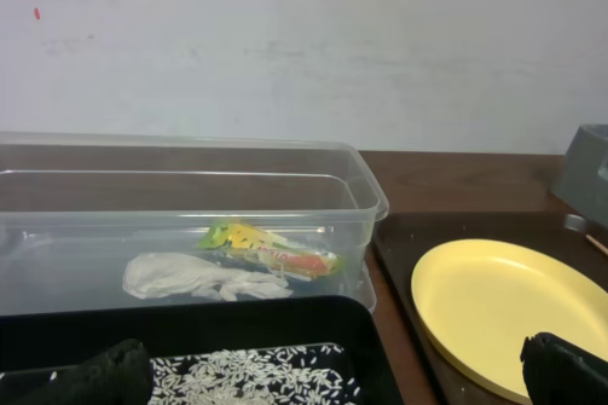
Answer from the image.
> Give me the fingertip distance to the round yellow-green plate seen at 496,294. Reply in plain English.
My estimate: 0.307 metres.
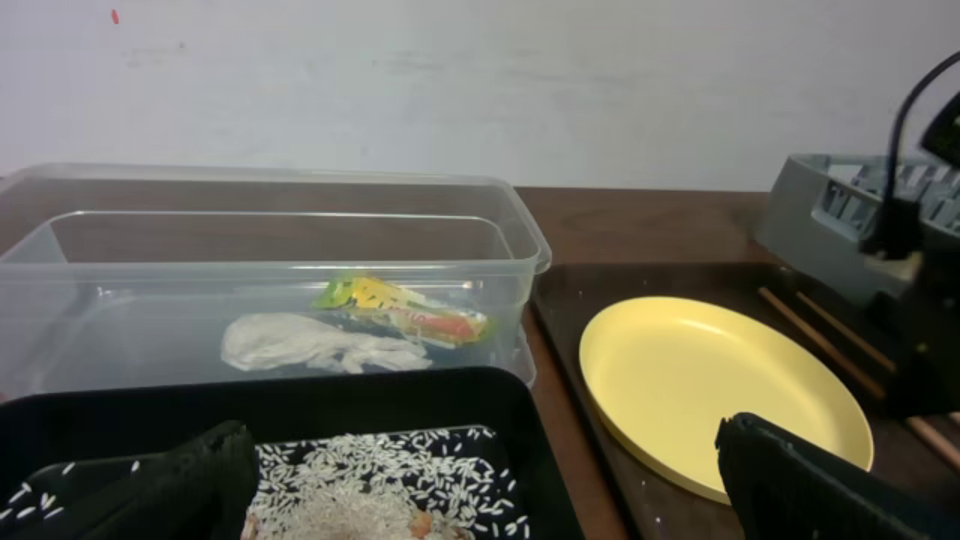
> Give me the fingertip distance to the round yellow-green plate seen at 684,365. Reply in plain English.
My estimate: 0.307 metres.
